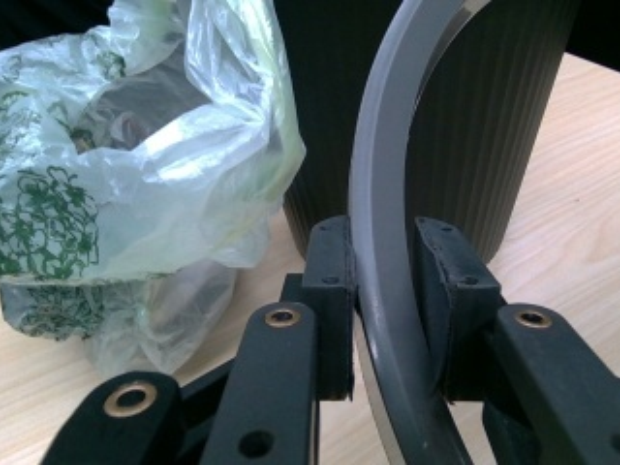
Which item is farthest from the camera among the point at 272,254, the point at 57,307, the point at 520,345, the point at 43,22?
the point at 43,22

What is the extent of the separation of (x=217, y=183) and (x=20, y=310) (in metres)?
0.209

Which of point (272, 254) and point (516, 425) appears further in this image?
point (272, 254)

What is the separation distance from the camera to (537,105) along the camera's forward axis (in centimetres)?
25.8

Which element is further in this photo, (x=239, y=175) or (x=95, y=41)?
(x=95, y=41)

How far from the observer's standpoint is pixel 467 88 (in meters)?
0.223

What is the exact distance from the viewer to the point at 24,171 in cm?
16.3

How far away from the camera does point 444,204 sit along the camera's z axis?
275 millimetres

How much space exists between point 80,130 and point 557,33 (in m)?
0.299

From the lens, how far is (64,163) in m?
0.154

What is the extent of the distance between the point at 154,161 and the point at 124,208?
2.2 centimetres

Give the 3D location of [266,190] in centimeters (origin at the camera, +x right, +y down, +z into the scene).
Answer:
(-1.6, -1.6, 15.9)

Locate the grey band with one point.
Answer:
(384,233)

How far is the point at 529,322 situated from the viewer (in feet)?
0.222

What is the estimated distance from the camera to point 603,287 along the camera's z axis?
306 mm

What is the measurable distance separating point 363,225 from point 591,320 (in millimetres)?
285

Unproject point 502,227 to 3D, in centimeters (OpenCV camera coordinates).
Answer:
(15.7, -0.4, 33.0)

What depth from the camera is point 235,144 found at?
0.137 metres
